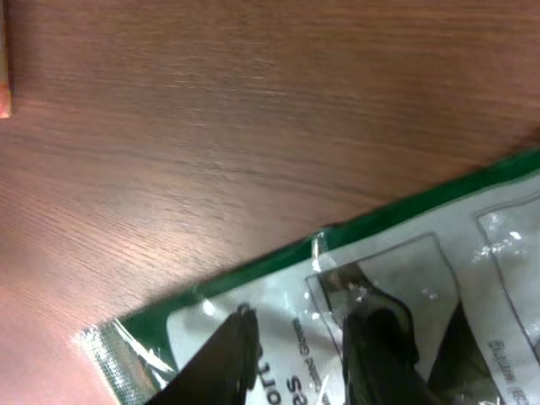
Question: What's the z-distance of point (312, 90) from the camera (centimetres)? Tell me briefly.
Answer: About 9.1 cm from the camera.

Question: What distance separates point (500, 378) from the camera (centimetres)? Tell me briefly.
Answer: It's 7.9 cm away.

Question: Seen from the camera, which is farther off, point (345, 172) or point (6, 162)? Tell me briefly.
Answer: My answer is point (6, 162).

